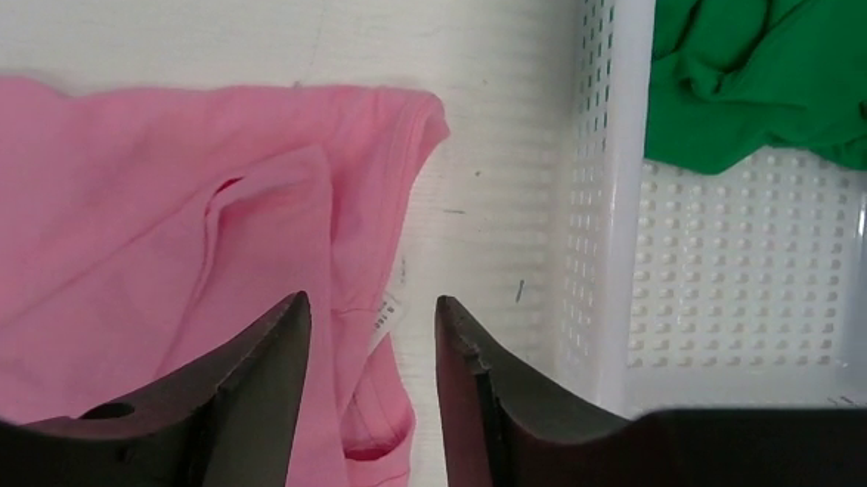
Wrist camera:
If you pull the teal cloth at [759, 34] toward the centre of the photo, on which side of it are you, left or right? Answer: left
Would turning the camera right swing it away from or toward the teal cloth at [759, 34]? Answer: toward
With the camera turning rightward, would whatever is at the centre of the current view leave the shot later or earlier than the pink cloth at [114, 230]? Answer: later
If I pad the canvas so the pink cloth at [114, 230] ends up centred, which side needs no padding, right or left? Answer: right
